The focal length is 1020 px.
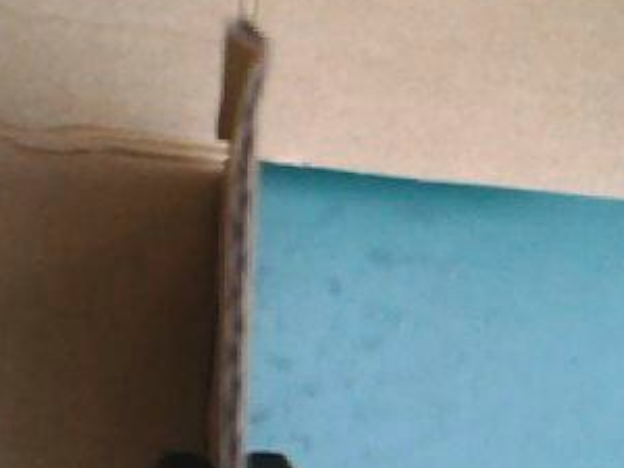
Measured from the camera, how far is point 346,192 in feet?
0.63

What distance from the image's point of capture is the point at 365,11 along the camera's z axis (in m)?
0.18

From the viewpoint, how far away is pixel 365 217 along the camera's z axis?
194 mm

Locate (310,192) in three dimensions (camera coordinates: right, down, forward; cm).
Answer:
(0.0, -0.8, 18.8)

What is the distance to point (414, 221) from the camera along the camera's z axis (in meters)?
0.20

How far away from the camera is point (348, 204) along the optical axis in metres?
0.19

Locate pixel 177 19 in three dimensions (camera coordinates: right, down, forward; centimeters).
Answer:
(-2.3, -3.6, 17.3)

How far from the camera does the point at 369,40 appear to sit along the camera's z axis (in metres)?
0.18

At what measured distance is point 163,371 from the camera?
0.17 metres

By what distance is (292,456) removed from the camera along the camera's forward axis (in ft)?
0.61

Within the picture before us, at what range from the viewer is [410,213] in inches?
7.82
